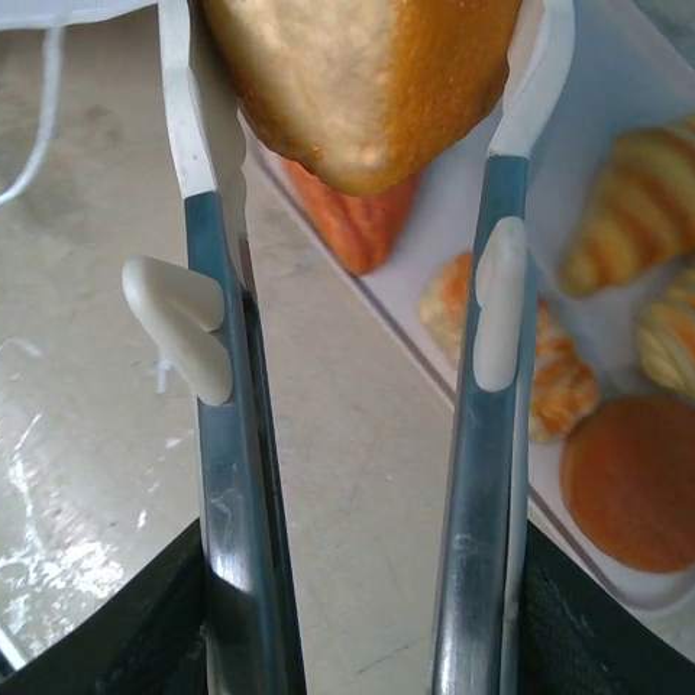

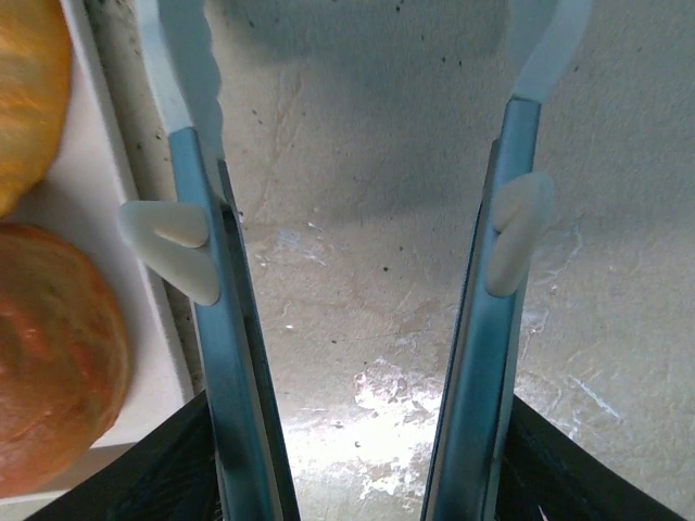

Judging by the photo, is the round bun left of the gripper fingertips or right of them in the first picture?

right

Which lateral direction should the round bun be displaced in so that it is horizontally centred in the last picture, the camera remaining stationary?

right

